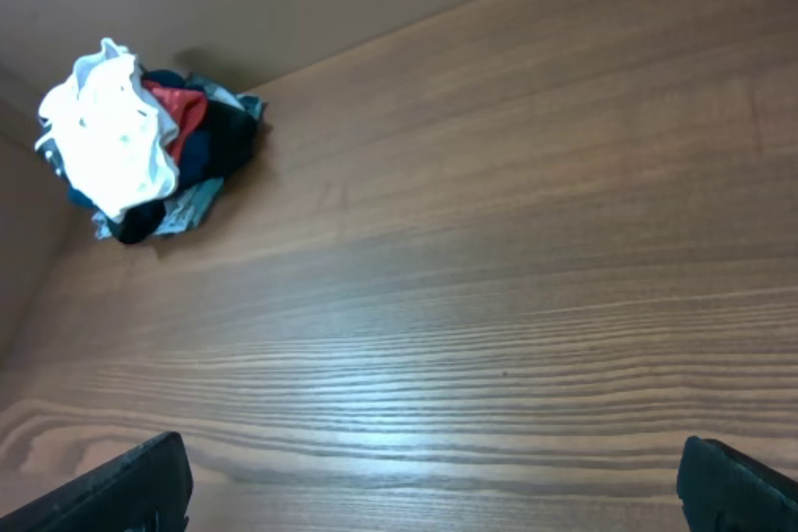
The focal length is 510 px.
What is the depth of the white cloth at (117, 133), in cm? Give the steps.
Physical size ≈ 16.3 cm
Opposite edges: (69, 180), (153, 99)
Size in pixels = √((153 − 69)² + (180 − 99)²) = 117 px
Distance from the camera = focal length × physical size / size in pixels = 510 × 16.3 / 117 = 71.1 cm
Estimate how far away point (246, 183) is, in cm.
75.4
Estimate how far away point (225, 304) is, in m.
0.637
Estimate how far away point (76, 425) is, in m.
0.655
